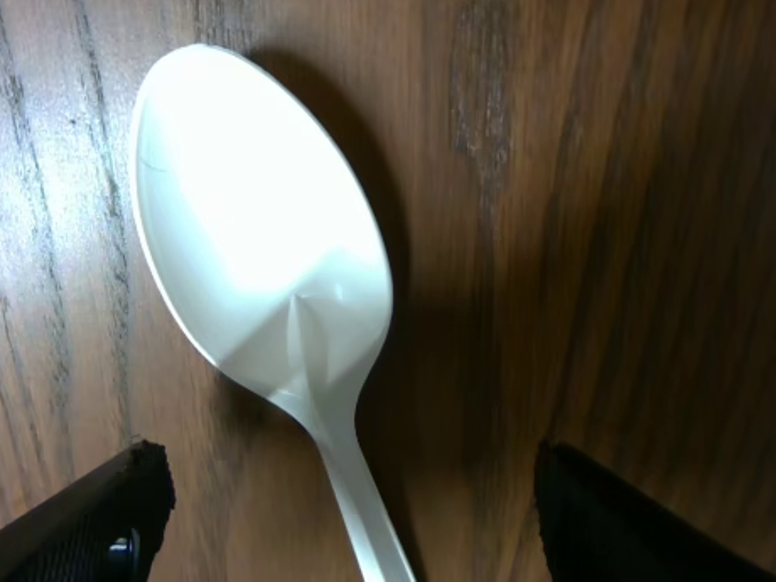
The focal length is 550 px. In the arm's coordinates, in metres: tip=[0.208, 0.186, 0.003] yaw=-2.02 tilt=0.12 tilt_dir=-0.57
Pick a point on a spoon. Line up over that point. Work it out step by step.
Spoon: at (258, 233)
Where the gripper would land: (343, 429)
Error right in the image: about -0.016 m
Error up in the image: about 0.039 m
Image right, in the arm's axes = (cos(yaw), sin(yaw)) = (cos(-2.02), sin(-2.02)) = (-0.434, -0.901)
Image up, in the arm's axes = (-sin(yaw), cos(yaw)) = (0.901, -0.434)
Move = error right * image right + error up * image up = -0.016 * (-0.434, -0.901) + 0.039 * (0.901, -0.434) = (0.042, -0.003) m
Target = tip + move = (0.208, 0.186) + (0.042, -0.003) = (0.250, 0.183) m
Length of the move = sqrt(0.042^2 + (-0.003)^2) = 0.042 m
Lined up before the move (within 0.02 m)? 0.042 >= 0.02, so no
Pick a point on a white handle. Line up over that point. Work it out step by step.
White handle: at (378, 549)
Where the gripper would land: (343, 429)
Error right in the image: about 0.008 m
Error up in the image: about -0.034 m
Image right, in the arm's axes = (cos(yaw), sin(yaw)) = (cos(-2.02), sin(-2.02)) = (-0.434, -0.901)
Image up, in the arm's axes = (-sin(yaw), cos(yaw)) = (0.901, -0.434)
Move = error right * image right + error up * image up = 0.008 * (-0.434, -0.901) + (-0.034) * (0.901, -0.434) = (-0.034, 0.008) m
Target = tip + move = (0.208, 0.186) + (-0.034, 0.008) = (0.174, 0.194) m
Length of the move = sqrt((-0.034)^2 + 0.008^2) = 0.035 m
Lined up before the move (within 0.02 m)? 0.035 >= 0.02, so no
